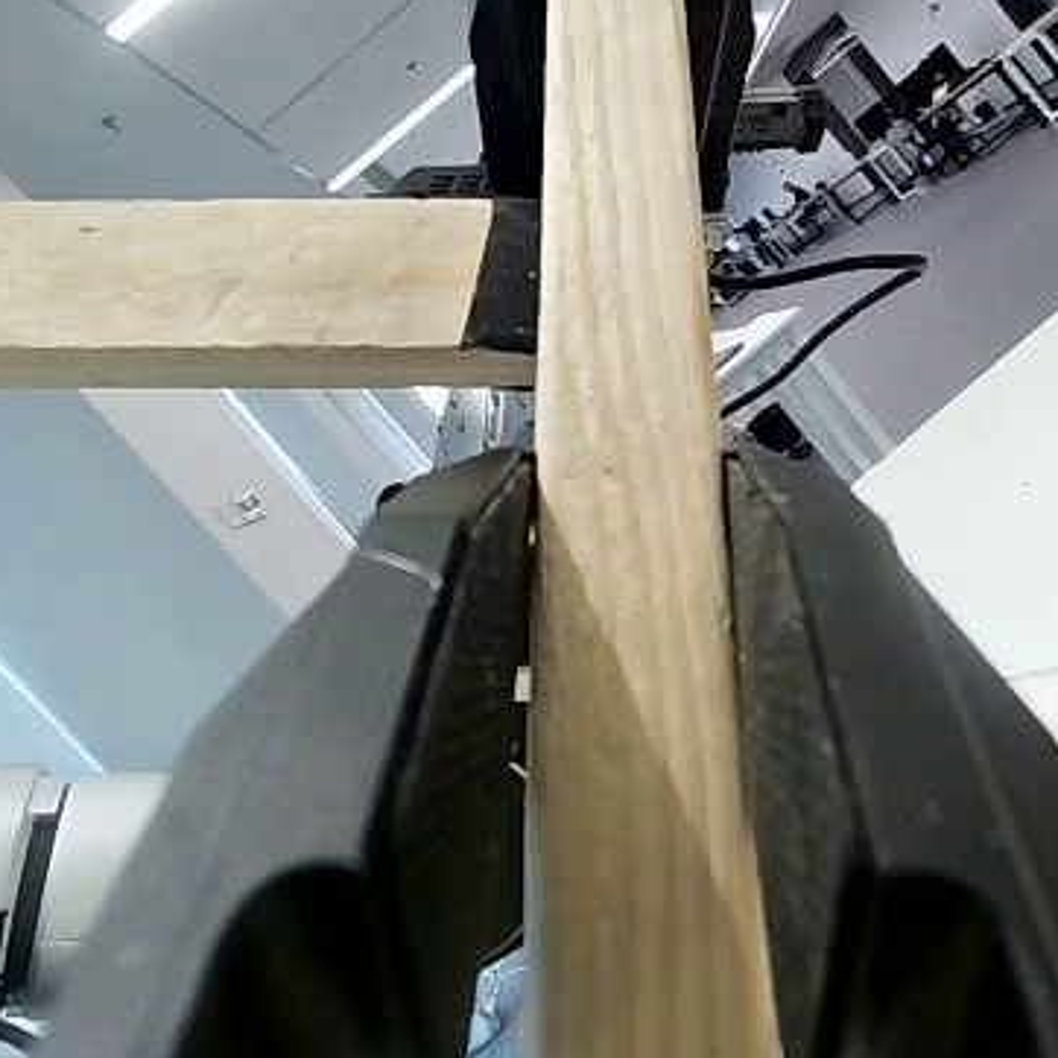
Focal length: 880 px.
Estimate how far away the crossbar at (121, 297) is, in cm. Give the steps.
True size ≈ 3.0 cm
Edges: (121, 203), (121, 387)
Apparent size = 387 - 203 = 184 px
Depth = focal length · true size / apparent size = 880 · 3.0 / 184 = 14.3 cm
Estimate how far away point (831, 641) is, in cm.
6.4
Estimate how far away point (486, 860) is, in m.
0.07
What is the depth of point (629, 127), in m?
0.12
